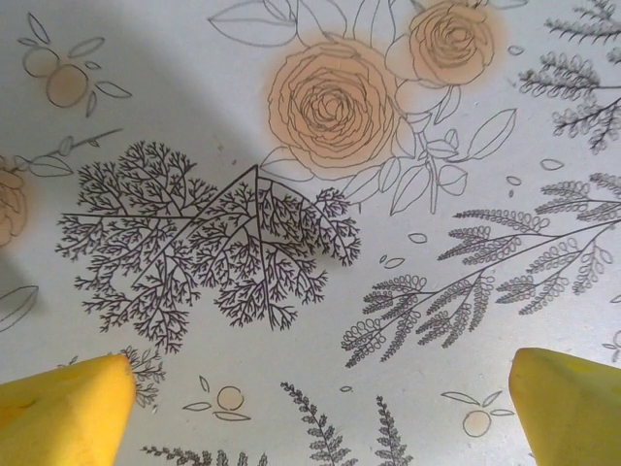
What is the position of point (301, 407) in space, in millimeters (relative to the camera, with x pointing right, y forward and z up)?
(-4, 109, -50)

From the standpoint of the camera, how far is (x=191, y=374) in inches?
4.26

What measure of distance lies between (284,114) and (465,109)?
0.179ft

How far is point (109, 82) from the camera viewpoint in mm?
109

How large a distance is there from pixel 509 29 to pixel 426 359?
0.10 metres

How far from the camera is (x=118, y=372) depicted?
0.294 feet

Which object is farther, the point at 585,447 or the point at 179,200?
the point at 179,200

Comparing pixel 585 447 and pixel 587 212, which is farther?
pixel 587 212

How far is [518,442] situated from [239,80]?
13.6 centimetres

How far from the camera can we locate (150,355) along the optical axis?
0.11 meters

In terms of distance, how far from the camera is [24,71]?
10.8 cm

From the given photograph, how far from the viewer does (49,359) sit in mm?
106

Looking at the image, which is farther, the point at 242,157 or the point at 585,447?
the point at 242,157

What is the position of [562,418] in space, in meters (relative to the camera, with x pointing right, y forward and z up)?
(0.050, 0.076, -0.037)

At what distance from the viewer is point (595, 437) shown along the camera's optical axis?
6.7cm

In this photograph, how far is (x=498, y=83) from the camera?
0.12m

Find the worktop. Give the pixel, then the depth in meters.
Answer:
[194, 116], 0.110 meters
